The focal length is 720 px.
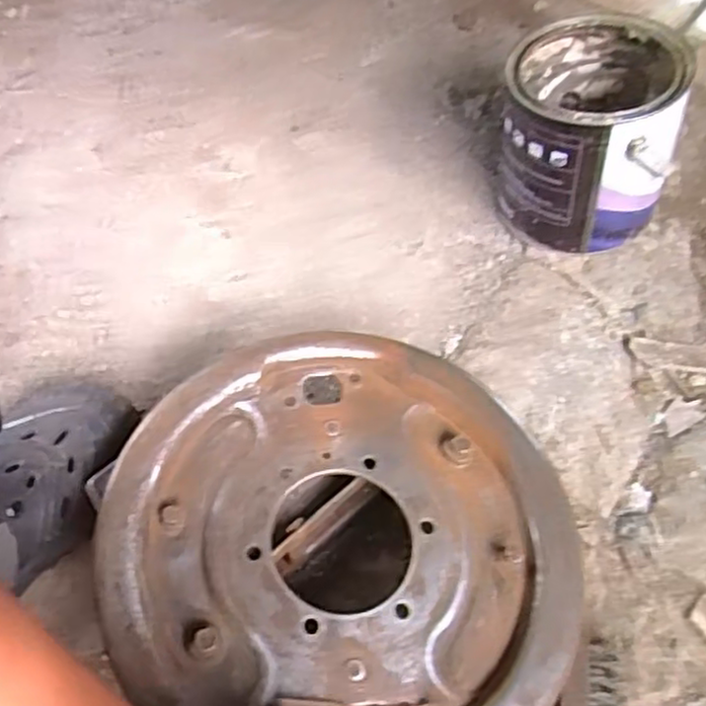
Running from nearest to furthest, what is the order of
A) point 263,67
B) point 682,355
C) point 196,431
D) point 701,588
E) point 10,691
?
point 10,691, point 196,431, point 701,588, point 682,355, point 263,67

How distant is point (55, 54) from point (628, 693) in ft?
2.917

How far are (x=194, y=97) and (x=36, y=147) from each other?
18.3cm

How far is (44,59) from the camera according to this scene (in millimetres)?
866

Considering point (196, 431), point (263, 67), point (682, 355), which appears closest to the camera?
point (196, 431)

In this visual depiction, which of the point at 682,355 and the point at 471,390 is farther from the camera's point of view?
the point at 682,355

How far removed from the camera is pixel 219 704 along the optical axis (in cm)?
40.1

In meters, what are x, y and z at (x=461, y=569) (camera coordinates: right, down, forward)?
(0.069, 0.138, 0.459)

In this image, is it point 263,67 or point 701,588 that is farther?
point 263,67

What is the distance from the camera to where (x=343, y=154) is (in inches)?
30.58

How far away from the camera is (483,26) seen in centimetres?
85.8

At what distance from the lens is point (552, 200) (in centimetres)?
63.6

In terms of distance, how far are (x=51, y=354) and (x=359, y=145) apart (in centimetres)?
38.2

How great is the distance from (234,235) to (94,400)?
0.249 m

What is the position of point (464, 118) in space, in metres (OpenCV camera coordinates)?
(0.119, -0.250, 0.784)

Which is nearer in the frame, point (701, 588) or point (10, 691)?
point (10, 691)

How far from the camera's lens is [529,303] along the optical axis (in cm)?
65.9

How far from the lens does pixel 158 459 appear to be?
461 millimetres

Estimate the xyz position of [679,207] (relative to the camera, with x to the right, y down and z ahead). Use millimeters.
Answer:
(323, -143, 732)

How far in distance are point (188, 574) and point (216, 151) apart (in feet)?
1.615

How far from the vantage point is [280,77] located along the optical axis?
83.0 centimetres

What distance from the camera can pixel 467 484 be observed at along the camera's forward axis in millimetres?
490

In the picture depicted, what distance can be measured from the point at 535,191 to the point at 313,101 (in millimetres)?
298
